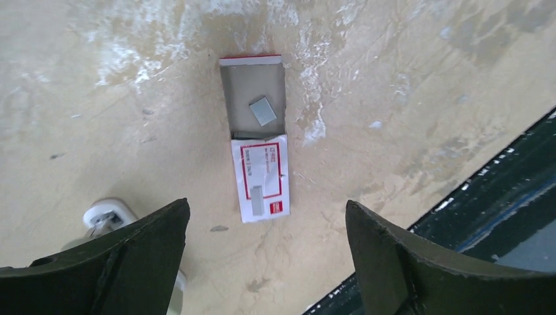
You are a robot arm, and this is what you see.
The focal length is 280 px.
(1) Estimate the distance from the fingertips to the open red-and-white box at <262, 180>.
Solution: ~2.2 inches
